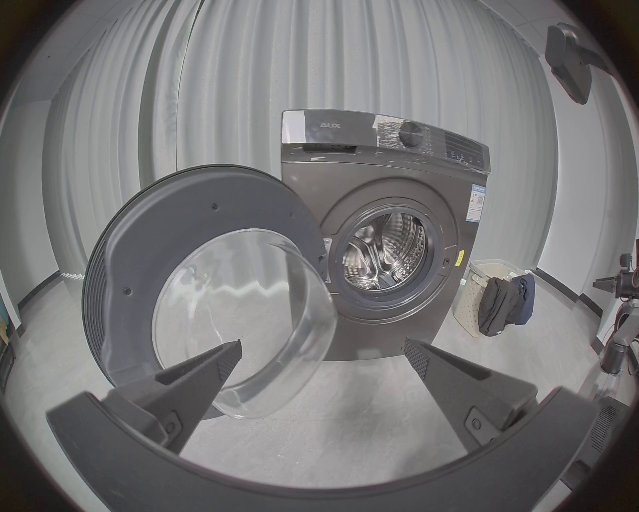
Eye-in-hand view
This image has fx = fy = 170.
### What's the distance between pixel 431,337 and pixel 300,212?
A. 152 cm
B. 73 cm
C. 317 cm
B. 73 cm

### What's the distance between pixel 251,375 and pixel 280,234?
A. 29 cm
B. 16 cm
A. 29 cm

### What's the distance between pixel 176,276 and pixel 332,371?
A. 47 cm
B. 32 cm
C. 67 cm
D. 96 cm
C. 67 cm

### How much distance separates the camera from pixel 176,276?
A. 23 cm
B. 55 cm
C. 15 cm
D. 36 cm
C. 15 cm

